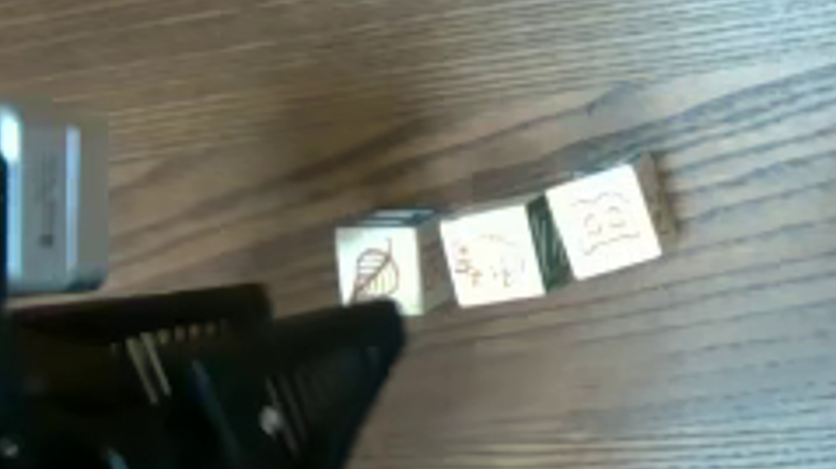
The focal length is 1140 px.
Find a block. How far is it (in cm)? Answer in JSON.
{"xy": [606, 208], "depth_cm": 35.3}
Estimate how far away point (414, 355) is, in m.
0.420
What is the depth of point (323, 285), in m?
0.424
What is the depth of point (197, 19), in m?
0.415
